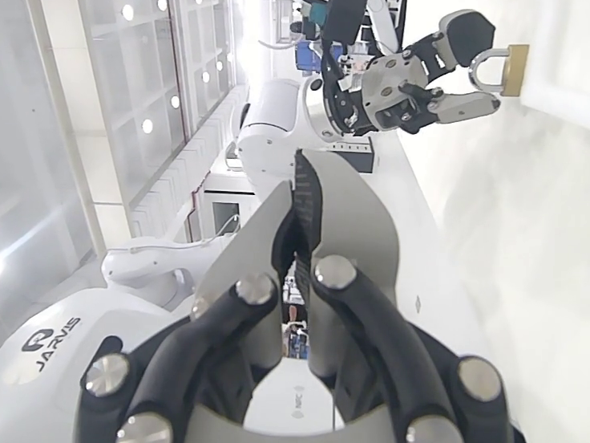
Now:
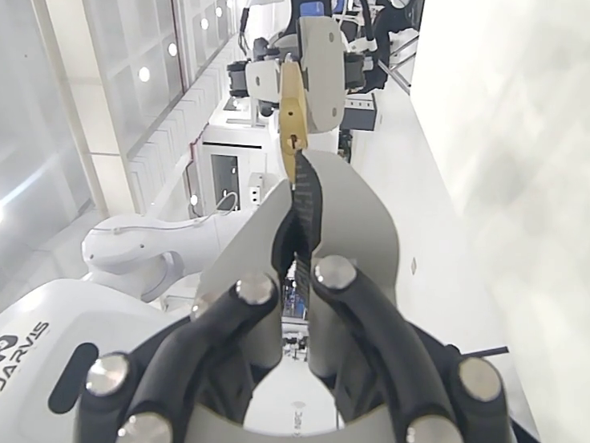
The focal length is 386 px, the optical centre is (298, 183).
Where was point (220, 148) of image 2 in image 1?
[222, 195]
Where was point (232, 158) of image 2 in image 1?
[234, 205]
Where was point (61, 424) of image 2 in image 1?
hidden
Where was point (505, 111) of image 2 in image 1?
[467, 129]
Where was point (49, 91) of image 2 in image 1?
[55, 142]
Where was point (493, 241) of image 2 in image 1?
[466, 240]
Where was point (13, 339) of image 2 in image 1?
[49, 332]
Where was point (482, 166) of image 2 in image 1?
[454, 178]
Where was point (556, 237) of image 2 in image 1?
[510, 223]
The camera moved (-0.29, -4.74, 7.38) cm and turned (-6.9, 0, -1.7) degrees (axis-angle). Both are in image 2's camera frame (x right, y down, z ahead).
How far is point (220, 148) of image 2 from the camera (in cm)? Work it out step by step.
Match in image 1: (222, 195)
Lens distortion: small
Without the rotation = (222, 195) rotated by (6.9, 0, 1.7) degrees = (222, 146)
Shift in x = 222 - 220 = 2 px, too small to triangulate
Depth ~ 625.5 cm
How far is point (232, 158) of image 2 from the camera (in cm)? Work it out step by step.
Match in image 1: (234, 205)
Lens distortion: small
Without the rotation = (234, 205) rotated by (6.9, 0, 1.7) degrees = (234, 157)
Shift in x = 234 - 232 = 2 px, too small to triangulate
Depth ~ 629.5 cm
